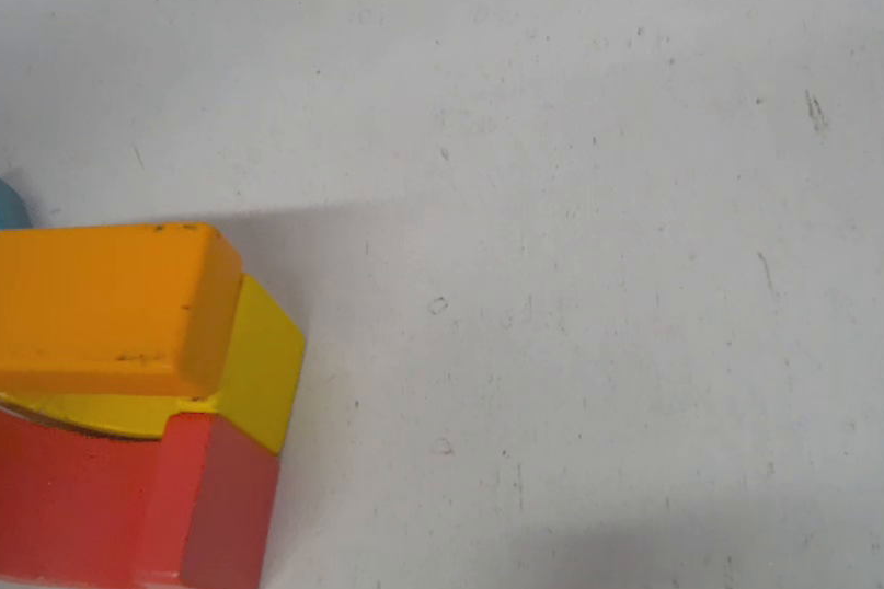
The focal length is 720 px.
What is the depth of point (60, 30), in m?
0.234
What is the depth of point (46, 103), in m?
0.223
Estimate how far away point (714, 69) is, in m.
0.178
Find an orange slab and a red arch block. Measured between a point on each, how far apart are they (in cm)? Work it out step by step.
Orange slab: pixel (65, 309), depth: about 13.5 cm
Red arch block: pixel (50, 505), depth: about 14.7 cm
Gap across the image: about 3.7 cm
Depth gap = 14.7 - 13.5 = 1.2 cm
Straight-line distance = sqrt(gap across the image^2 + depth gap^2) = sqrt(3.7^2 + 1.2^2) = 3.9 cm
